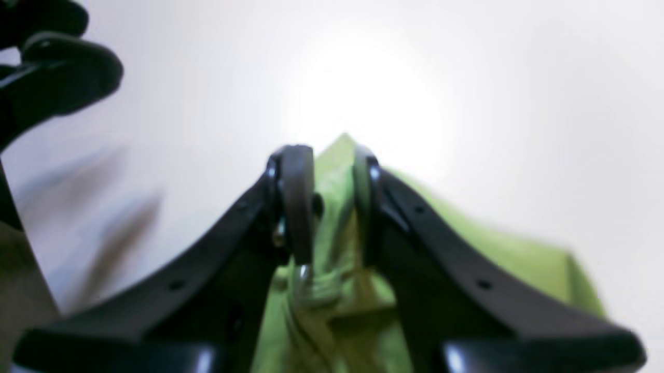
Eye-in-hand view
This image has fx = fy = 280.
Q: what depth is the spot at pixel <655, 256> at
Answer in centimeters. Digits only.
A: 18.4
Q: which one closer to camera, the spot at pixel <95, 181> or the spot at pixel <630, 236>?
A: spot at pixel <630, 236>
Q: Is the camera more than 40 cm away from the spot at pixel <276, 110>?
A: no
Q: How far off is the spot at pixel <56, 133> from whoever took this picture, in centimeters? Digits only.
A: 24.4
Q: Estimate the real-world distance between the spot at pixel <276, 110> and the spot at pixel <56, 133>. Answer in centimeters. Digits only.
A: 19.6
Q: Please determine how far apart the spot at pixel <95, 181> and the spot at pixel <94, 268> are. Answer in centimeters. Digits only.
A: 7.1
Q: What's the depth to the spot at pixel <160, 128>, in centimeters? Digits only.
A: 23.7
